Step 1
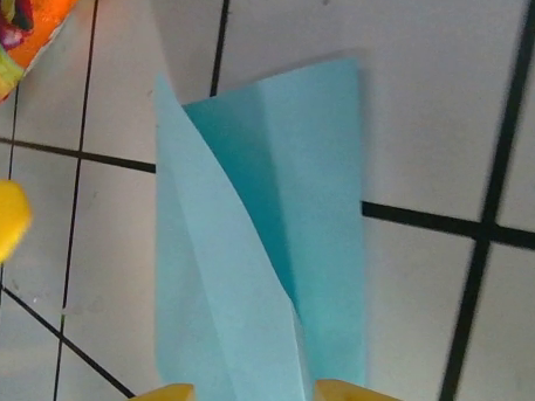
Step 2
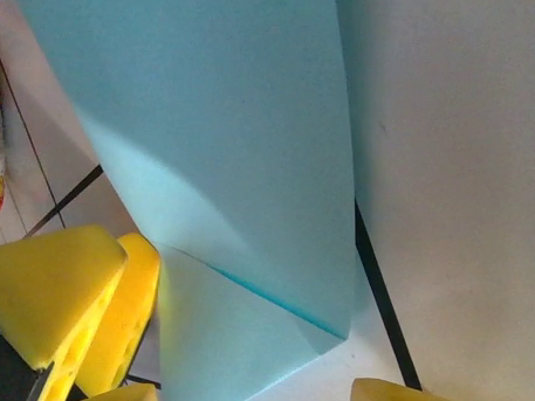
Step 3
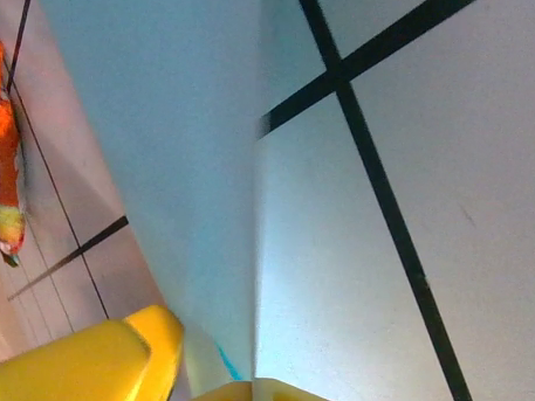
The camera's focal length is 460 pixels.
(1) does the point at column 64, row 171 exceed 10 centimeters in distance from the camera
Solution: Yes
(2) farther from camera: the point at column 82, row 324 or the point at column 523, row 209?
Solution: The point at column 82, row 324
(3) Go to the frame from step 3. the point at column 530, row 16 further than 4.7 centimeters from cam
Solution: Yes
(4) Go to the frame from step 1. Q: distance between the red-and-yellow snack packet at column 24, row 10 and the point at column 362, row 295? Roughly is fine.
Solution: 22 centimeters
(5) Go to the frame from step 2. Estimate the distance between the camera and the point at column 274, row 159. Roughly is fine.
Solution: 11 centimeters
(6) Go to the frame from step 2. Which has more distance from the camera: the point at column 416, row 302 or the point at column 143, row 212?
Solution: The point at column 143, row 212
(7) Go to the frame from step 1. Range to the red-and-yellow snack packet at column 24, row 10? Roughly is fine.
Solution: 23 centimeters
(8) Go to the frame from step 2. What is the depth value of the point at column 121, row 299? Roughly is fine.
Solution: 16 centimeters
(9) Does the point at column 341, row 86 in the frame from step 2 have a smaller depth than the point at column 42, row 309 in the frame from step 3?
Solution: Yes
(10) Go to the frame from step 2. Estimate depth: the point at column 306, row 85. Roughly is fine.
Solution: 9 centimeters
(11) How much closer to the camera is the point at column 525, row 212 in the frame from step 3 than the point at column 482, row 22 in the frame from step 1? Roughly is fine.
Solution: 4 centimeters
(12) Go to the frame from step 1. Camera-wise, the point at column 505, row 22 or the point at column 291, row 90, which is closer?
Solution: The point at column 505, row 22
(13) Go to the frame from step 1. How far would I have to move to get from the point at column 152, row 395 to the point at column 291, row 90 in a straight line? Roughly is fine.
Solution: 10 centimeters
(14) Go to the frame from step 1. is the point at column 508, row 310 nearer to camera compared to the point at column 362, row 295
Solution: Yes
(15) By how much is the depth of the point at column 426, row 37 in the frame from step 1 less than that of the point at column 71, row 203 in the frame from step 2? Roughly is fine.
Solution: 11 centimeters
